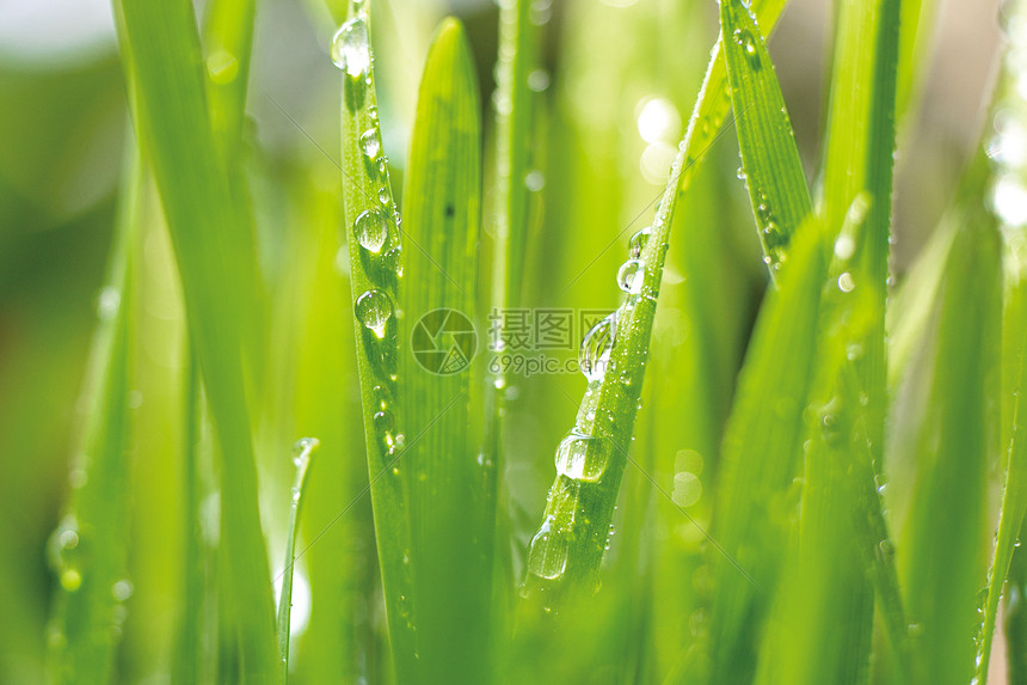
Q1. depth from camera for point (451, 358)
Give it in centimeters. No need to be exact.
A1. ~6 centimeters.

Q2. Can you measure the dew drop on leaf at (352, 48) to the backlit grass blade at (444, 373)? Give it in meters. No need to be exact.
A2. ~0.02 meters.

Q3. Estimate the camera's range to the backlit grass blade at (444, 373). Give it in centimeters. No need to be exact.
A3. ~6 centimeters.

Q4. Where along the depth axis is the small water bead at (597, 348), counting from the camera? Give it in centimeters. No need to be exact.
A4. ~7 centimeters.

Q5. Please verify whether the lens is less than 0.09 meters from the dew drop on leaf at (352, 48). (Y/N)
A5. Y.

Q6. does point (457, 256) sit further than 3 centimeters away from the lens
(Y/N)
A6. Y.

